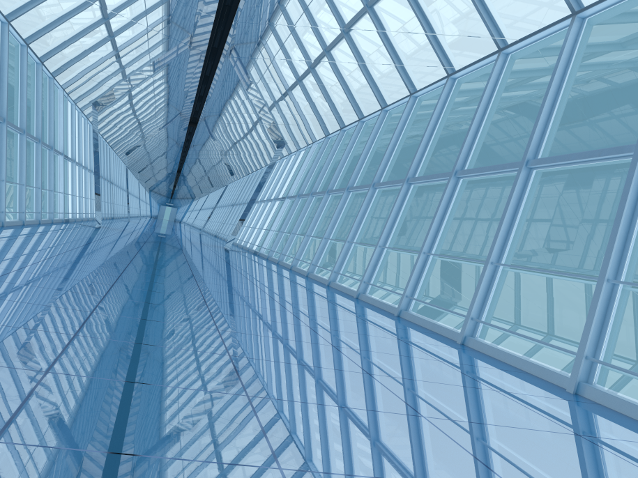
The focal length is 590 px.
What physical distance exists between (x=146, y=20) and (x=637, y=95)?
150 ft

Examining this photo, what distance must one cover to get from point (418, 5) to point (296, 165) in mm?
16474

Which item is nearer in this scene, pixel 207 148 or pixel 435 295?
pixel 207 148

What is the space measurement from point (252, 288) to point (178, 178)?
4031 centimetres

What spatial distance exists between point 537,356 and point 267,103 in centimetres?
3079

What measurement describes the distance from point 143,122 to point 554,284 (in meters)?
29.2

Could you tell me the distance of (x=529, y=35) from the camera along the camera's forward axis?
8.79m

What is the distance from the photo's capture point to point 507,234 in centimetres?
753

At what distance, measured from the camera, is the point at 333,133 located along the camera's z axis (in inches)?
798

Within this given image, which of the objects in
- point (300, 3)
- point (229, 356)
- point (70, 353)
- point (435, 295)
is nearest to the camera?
point (70, 353)

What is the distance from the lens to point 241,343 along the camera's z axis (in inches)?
195

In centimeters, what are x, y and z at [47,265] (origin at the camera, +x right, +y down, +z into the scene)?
(-335, 28, 778)

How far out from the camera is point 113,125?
86.1ft

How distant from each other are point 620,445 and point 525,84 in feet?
133

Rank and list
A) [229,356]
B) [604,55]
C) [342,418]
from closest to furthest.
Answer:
[342,418] < [229,356] < [604,55]

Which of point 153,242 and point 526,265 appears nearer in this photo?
point 153,242

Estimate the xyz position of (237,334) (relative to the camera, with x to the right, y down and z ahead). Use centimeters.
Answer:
(-67, 74, 532)

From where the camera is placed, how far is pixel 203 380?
3.68m

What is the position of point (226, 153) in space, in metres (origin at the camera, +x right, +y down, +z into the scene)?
(-4.20, -3.78, 27.07)

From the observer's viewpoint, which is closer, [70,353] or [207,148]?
[70,353]

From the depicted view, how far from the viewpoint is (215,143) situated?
23028mm

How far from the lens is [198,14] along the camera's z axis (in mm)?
7951

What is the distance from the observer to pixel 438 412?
154 inches
